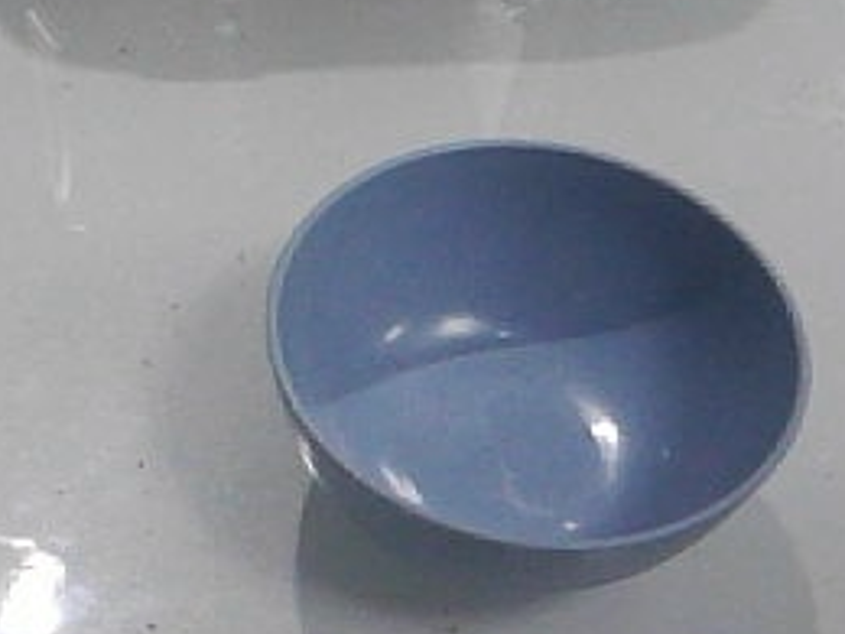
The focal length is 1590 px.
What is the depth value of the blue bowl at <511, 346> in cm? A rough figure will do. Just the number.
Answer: 46
